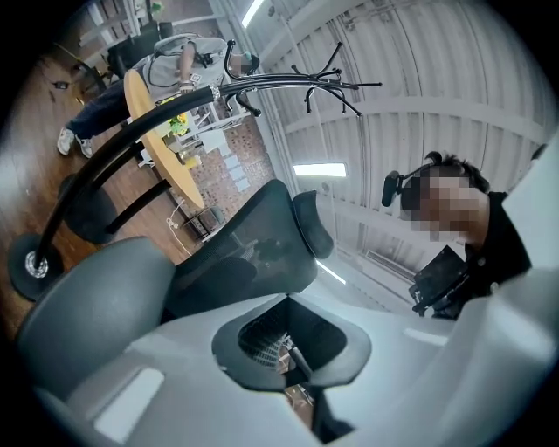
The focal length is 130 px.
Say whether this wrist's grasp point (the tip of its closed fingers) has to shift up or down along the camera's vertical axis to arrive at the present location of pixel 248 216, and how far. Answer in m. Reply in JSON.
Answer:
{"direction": "up", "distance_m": 0.077}

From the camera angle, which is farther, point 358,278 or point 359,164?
point 358,278

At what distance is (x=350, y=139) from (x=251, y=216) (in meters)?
2.06

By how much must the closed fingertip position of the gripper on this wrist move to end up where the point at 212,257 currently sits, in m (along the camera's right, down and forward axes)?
(-0.186, 0.032, 0.203)

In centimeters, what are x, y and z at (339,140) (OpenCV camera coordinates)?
(89.5, -132.5, 175.3)

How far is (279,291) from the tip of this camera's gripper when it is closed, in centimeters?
42.3

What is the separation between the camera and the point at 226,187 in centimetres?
239.5

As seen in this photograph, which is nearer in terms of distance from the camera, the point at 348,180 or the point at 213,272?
the point at 213,272

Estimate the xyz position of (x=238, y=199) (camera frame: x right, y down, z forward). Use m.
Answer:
(-0.871, -0.520, 2.583)

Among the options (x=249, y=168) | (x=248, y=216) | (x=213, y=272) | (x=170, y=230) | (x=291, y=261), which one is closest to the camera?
(x=213, y=272)

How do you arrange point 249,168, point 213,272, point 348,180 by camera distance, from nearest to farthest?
point 213,272
point 348,180
point 249,168

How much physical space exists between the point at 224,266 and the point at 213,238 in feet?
0.28

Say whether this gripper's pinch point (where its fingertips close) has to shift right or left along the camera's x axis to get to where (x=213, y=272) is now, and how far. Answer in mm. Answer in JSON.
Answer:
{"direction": "left", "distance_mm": 189}

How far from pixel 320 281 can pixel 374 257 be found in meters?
2.21

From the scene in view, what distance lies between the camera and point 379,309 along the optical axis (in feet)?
8.65

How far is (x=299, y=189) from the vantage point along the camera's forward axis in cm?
291.7

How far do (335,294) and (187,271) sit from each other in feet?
13.82

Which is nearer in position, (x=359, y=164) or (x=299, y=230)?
(x=299, y=230)

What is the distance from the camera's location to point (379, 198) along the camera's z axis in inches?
69.13

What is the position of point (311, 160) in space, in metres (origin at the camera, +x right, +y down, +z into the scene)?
(0.548, -1.204, 2.270)

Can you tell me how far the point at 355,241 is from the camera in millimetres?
2624

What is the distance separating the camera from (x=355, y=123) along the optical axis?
1413 mm

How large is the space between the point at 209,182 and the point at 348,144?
2440mm

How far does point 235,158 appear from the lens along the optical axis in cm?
232.2

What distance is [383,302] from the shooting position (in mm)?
2399

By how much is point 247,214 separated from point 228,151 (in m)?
2.47

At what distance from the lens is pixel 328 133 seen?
71.13 inches
